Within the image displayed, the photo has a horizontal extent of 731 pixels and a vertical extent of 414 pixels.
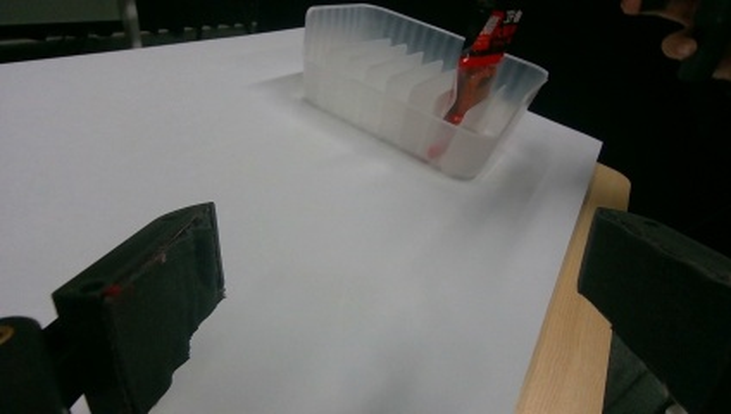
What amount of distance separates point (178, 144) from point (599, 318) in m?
0.358

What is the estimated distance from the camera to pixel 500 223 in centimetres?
31.6

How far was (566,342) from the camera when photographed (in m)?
0.253

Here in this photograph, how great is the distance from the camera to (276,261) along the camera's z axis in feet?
0.764

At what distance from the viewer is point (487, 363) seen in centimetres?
20.9

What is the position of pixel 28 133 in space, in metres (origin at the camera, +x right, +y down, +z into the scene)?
(-0.249, -0.054, 0.275)

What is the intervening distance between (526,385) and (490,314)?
0.044 m

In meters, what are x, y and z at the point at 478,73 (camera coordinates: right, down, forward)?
(0.104, -0.121, 0.339)

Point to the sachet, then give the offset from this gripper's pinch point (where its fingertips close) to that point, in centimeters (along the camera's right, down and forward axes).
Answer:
(474, 59), offset (8.6, -13.5, 21.2)

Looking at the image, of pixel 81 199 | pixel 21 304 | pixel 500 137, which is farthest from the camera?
pixel 500 137

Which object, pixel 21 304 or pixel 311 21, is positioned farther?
pixel 311 21

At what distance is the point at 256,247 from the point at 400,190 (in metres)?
0.137

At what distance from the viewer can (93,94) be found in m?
0.338

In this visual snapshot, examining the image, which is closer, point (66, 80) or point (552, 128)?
point (66, 80)

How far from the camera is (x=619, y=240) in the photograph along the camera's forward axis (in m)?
0.063

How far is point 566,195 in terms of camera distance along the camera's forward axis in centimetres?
37.8

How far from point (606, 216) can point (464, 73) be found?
289 mm

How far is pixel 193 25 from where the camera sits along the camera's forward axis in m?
2.168
